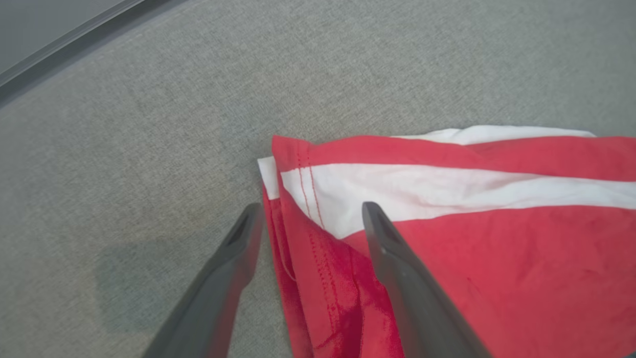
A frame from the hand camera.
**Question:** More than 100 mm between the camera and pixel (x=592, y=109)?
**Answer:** Yes

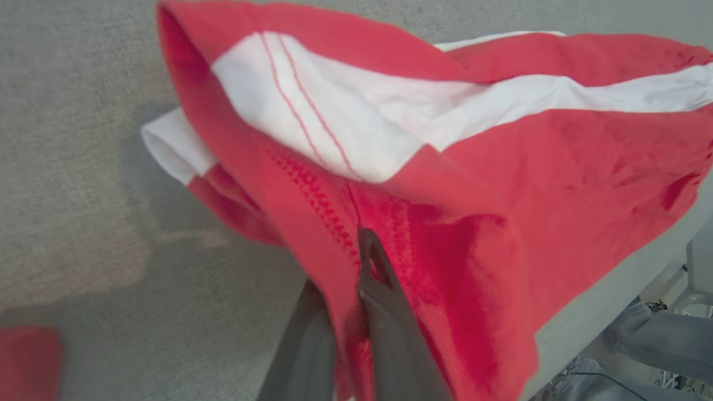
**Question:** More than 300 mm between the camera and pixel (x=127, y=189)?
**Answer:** No

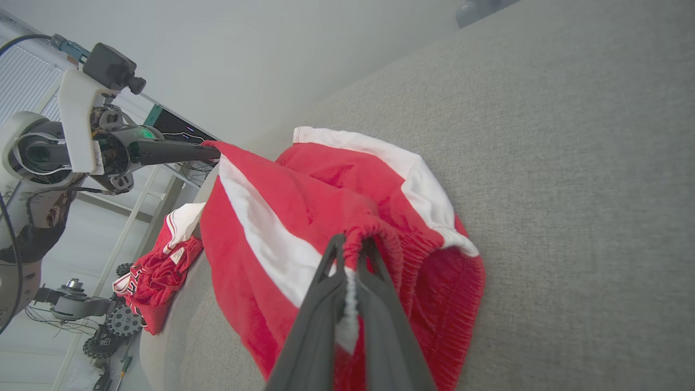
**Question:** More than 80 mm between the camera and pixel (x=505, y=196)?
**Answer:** Yes

